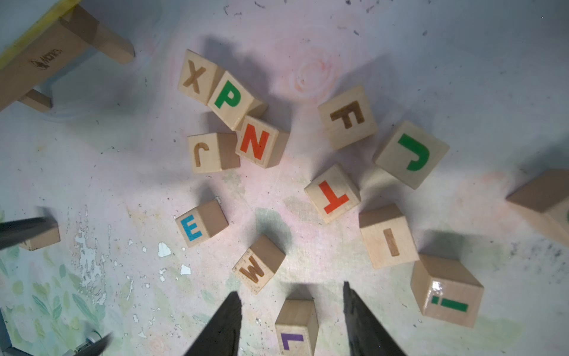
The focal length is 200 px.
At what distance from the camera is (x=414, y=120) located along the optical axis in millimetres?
143

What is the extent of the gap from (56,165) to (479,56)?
1.534 ft

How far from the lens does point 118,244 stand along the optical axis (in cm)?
26.3

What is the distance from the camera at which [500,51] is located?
0.406ft

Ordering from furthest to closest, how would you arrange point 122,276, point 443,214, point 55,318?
point 55,318
point 122,276
point 443,214

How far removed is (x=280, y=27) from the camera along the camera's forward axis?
159 millimetres

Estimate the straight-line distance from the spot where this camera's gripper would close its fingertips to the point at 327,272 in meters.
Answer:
0.098

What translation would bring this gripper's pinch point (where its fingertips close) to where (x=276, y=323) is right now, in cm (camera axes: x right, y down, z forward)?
(-1.0, 6.3, 7.9)

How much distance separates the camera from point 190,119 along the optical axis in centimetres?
19.8

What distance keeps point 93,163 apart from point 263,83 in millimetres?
245

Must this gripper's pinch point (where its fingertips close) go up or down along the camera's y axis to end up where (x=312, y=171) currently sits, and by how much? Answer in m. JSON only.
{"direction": "up", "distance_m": 0.061}

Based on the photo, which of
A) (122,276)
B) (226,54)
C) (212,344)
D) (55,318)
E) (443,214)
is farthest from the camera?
(55,318)

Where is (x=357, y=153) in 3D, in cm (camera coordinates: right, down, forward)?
(5.5, -2.3, 15.8)

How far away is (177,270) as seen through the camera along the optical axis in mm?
239

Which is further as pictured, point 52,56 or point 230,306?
point 52,56

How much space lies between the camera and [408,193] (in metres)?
0.152

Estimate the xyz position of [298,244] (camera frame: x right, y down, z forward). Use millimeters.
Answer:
(10, 52, 187)

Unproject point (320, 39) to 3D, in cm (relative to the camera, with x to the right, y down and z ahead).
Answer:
(2.5, -10.3, 15.2)

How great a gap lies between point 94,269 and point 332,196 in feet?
1.181

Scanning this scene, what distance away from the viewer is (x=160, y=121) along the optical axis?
0.688 ft

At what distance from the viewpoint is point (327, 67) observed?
0.505 ft

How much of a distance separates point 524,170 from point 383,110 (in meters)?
0.095

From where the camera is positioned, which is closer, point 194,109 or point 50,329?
point 194,109

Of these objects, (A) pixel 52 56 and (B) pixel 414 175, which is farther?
(A) pixel 52 56

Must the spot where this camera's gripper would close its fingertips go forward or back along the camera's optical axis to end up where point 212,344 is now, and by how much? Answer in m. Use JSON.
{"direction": "back", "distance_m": 0.031}

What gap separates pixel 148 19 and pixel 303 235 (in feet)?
0.798

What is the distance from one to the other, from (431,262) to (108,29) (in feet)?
1.070
